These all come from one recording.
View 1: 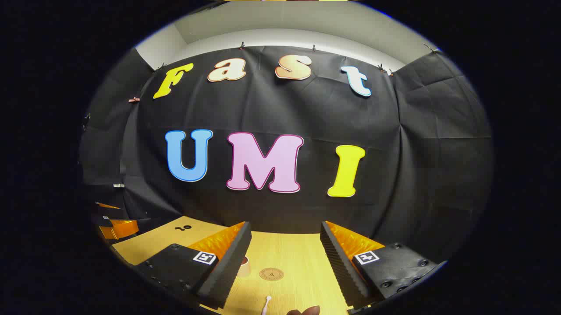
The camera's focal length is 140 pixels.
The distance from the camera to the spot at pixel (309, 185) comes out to 66.6 cm.
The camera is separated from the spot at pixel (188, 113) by 58.6 cm.
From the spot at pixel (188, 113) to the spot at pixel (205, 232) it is 73.5 cm.
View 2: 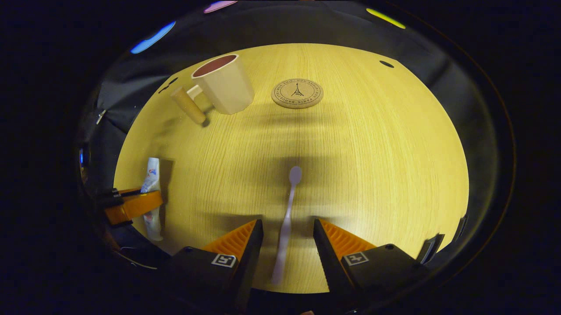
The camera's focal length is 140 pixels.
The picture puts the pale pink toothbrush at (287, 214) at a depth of 15.3 cm.
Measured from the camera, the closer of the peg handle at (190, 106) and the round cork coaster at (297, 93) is the peg handle.
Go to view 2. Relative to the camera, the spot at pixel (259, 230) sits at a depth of 12.4 cm.
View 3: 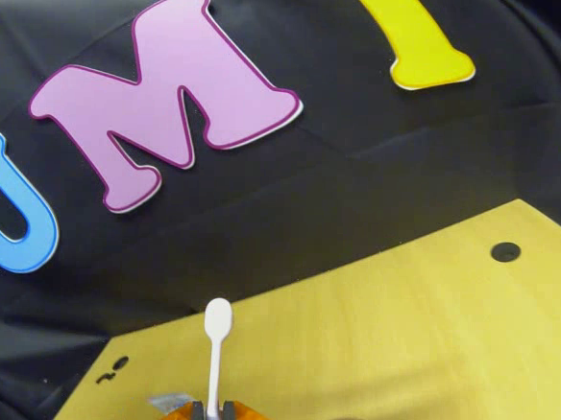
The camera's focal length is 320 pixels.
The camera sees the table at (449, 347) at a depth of 30.8 cm.
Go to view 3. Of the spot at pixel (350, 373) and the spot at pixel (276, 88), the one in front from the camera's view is the spot at pixel (350, 373).
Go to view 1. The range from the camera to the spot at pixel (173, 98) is 56.8 cm.
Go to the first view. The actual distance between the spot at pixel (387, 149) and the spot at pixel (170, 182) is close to 131.5 cm.
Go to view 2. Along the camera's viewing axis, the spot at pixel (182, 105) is 15.5 cm out.
